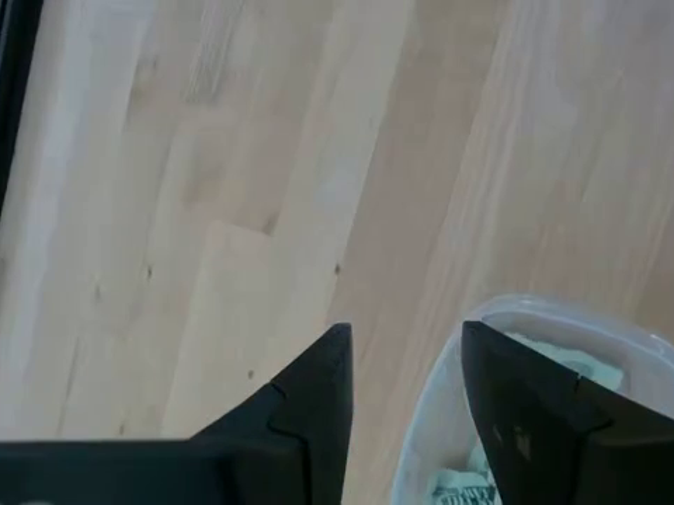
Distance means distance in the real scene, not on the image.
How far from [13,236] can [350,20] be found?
1.025 ft

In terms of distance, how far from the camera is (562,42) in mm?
203

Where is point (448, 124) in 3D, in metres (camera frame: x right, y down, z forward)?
(0.056, -0.064, 0.224)

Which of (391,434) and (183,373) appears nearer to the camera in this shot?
(391,434)

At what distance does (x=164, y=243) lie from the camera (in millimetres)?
302

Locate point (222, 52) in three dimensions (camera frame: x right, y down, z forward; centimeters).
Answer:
(-7.1, -12.4, 28.6)

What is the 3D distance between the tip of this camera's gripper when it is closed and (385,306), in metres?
0.128

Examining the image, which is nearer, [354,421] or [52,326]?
[354,421]

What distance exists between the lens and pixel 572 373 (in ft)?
0.243

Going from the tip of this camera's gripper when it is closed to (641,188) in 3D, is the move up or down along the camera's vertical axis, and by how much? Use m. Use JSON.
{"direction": "up", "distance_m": 0.048}

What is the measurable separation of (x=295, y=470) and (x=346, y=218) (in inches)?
7.84

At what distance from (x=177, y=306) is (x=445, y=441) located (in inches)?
7.20

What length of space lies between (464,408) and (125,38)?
0.325 meters

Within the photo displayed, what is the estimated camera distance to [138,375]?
1.016 feet

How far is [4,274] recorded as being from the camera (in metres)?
0.376

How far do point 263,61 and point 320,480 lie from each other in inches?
10.12

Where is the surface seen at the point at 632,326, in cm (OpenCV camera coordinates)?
(12.7, 3.2, 18.7)

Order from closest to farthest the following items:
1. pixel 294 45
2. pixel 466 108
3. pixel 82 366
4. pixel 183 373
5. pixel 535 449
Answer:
pixel 535 449 → pixel 466 108 → pixel 294 45 → pixel 183 373 → pixel 82 366

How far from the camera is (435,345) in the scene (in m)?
0.224

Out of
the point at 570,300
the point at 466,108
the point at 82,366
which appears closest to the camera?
the point at 570,300

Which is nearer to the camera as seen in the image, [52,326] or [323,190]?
[323,190]

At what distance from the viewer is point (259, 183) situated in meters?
0.272

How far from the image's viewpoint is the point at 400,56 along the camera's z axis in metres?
0.236

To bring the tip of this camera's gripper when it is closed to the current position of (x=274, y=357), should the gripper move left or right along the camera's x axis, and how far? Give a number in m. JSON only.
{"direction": "left", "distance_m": 0.052}

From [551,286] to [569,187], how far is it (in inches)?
1.80

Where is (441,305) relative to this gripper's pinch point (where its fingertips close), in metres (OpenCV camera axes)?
(0.036, 0.006, 0.115)

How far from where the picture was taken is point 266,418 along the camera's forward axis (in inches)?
2.47
